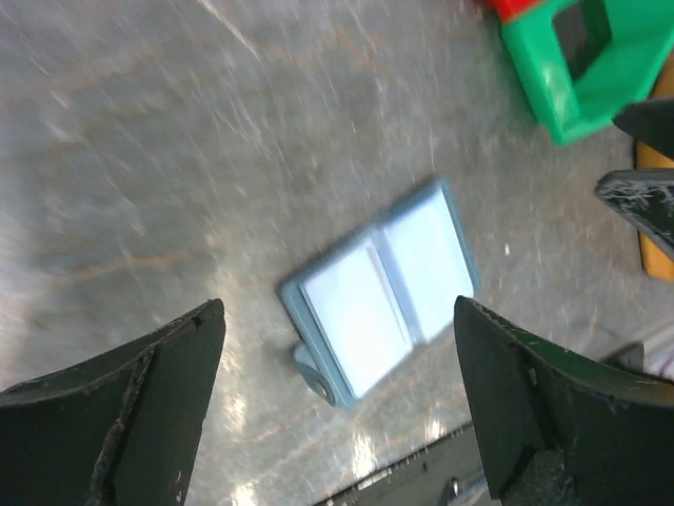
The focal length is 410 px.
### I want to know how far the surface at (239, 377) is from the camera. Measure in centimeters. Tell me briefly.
The depth is 24.3 cm.

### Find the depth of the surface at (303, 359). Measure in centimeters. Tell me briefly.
26.7 cm, roughly.

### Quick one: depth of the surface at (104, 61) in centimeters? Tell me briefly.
Roughly 19.2 cm from the viewpoint.

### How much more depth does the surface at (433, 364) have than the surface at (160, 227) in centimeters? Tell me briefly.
That's about 12.7 cm.

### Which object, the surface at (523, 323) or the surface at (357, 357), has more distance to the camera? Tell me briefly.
The surface at (523, 323) is the farther one.

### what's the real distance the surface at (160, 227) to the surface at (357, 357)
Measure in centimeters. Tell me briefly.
Around 14.9 cm.

